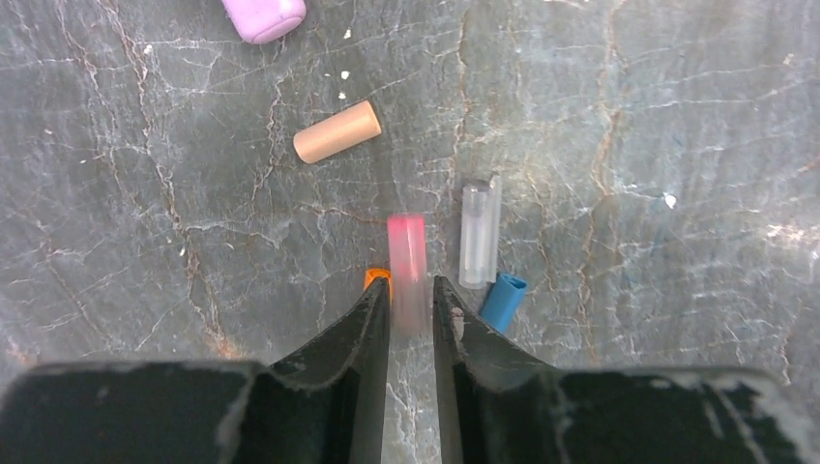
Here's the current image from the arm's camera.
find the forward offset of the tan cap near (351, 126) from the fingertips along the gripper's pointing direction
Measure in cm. 4.3 cm
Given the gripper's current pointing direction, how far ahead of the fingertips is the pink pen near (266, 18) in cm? 5.3 cm
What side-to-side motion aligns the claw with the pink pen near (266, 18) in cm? 4.4 cm to the left
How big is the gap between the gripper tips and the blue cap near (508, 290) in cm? 4.3 cm
